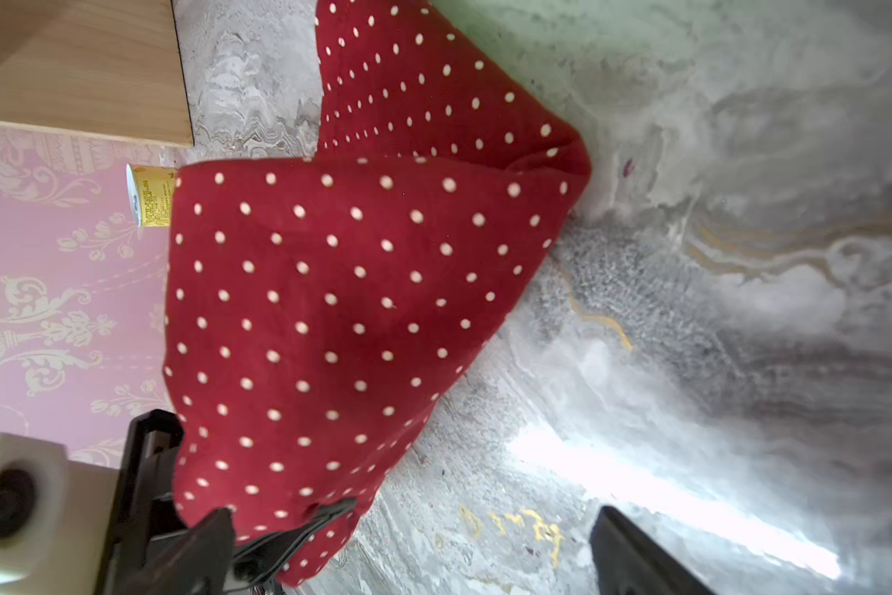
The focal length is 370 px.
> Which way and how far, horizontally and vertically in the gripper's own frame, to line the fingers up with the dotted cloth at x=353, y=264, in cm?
left by 1.7 cm; up by 5.2 cm
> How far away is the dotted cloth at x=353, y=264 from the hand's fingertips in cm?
roughly 7.1 cm
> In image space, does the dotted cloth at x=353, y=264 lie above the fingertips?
yes
